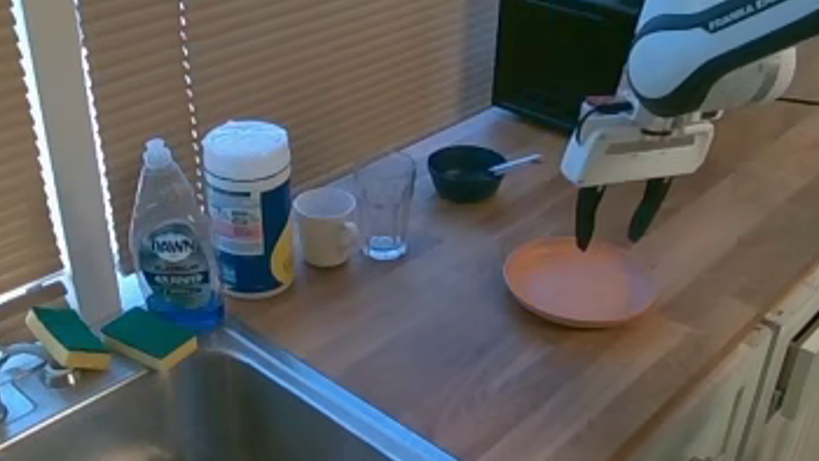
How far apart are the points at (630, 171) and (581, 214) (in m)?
0.077
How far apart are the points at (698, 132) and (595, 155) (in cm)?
15.1
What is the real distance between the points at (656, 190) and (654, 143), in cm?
7.8
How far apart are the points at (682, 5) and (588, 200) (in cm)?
24.5
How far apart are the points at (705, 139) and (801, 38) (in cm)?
32.2
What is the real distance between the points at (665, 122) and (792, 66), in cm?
14.4
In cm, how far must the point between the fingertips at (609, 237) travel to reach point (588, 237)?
5.1
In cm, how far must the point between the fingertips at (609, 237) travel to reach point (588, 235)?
5.3
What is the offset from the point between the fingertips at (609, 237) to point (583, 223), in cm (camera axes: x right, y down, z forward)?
-4.3, -1.7, -3.9
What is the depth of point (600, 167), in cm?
107.1
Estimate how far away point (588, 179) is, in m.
1.073
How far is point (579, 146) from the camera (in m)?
1.059
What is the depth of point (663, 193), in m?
1.154
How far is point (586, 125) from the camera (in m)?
1.047
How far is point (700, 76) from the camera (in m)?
0.876
